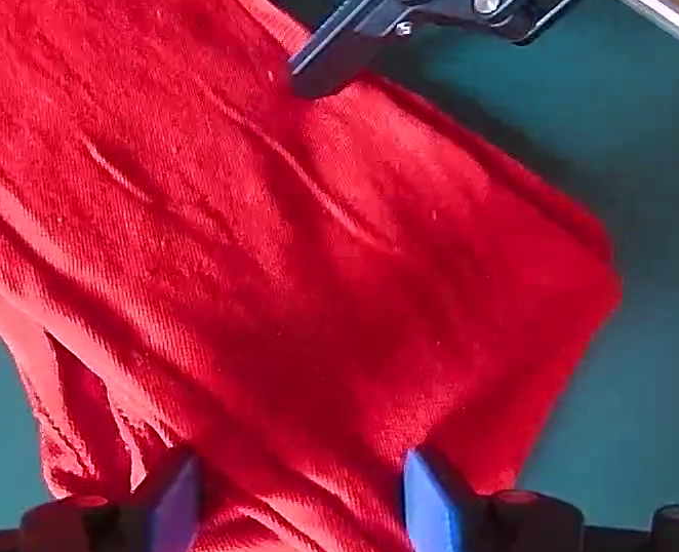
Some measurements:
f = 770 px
the spot at 609,15 z distance from camera ... 30.5 centimeters
greater camera distance (the spot at 101,508, the spot at 50,336) ... The spot at 50,336
camera range to the spot at 600,411 ... 21.0 centimeters
the spot at 134,101 distance from viewpoint ... 18.1 centimeters
depth at the spot at 174,65 ... 19.2 centimeters
Euclidean distance the spot at 50,336 to the spot at 101,508 ... 6.1 centimeters
the spot at 370,186 observed depth ... 19.6 centimeters
